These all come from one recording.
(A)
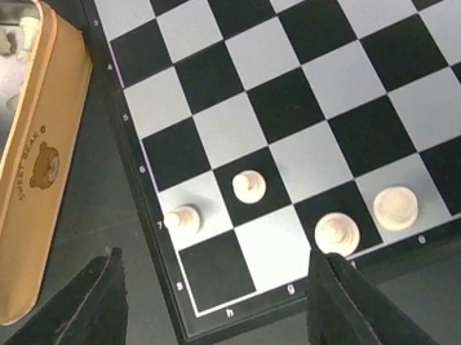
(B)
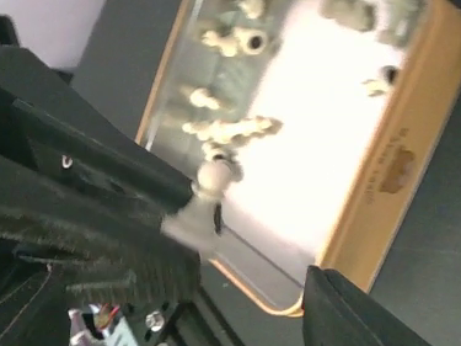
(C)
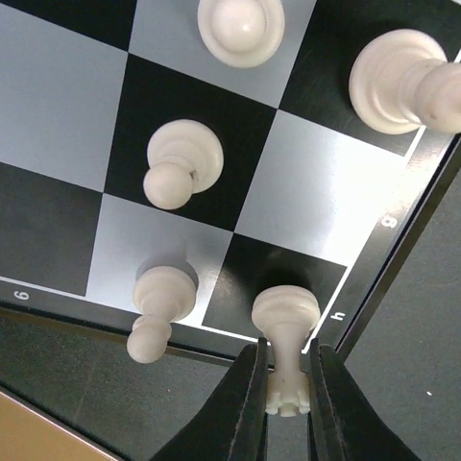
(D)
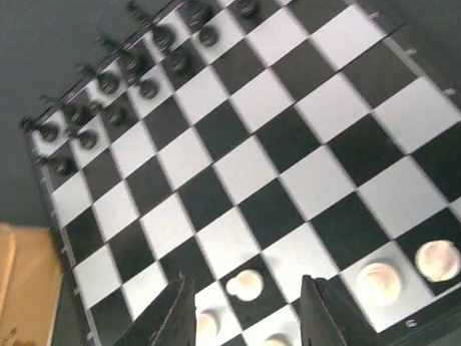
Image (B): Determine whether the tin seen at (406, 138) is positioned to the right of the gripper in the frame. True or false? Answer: true
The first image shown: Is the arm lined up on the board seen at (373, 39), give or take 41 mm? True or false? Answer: false
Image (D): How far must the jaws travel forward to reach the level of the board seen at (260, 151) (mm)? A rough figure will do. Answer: 146
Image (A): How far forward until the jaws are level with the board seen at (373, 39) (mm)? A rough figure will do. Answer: 173
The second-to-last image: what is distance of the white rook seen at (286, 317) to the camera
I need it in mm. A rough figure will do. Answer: 95
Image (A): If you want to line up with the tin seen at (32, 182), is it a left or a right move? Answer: left
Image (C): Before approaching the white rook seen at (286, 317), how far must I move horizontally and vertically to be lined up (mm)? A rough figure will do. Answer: left: 1, up: 11
